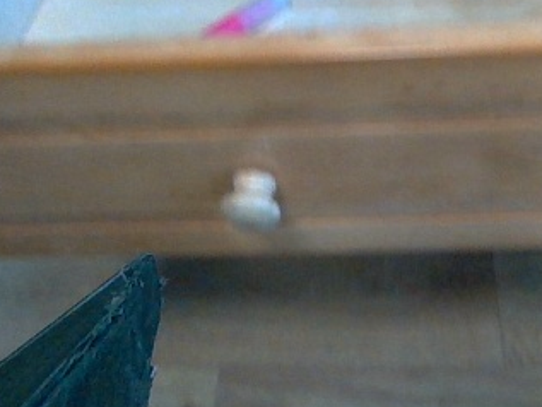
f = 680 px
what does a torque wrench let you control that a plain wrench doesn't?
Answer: How tightly a fastener is turned
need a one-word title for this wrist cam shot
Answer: Drawer
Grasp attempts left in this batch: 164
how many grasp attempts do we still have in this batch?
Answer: There are 164 grasp attempts left in this batch.
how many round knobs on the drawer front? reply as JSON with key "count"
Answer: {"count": 1}
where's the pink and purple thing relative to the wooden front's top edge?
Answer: It's just behind the top edge of the wooden front, near the top of the photo.
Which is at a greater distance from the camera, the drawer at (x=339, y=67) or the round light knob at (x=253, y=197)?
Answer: The round light knob.
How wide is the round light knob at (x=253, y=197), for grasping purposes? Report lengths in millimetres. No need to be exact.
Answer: 23 mm.
